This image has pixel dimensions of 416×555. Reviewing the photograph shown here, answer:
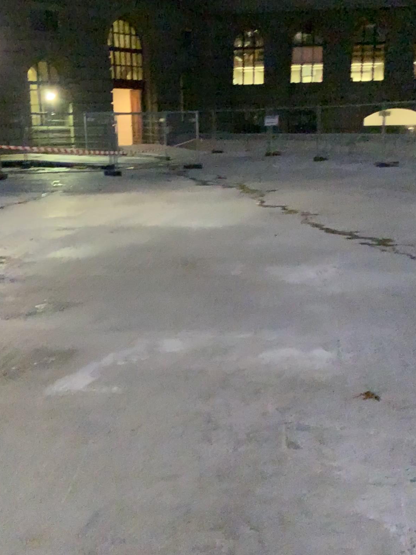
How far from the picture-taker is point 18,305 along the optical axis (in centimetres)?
466

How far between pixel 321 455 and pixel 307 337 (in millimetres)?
1509

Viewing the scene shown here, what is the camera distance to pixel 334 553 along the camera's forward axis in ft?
6.48

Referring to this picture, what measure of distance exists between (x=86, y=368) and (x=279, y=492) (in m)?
1.62

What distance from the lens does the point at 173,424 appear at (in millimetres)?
2832

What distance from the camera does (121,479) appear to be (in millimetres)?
2386

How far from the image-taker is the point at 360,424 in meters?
2.81

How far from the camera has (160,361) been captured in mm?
3607

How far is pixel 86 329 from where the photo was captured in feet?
13.6

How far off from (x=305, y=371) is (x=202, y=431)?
938mm

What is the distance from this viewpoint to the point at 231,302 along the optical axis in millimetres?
4712

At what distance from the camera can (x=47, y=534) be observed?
2.06m

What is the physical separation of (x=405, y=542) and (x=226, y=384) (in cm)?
142

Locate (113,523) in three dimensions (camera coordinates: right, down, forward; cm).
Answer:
(-35, 92, 211)

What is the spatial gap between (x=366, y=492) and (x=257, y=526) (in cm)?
49

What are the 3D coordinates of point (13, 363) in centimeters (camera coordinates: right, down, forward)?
(-124, 55, 357)

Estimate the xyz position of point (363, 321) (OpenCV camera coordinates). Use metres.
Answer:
(1.19, 0.34, 4.29)
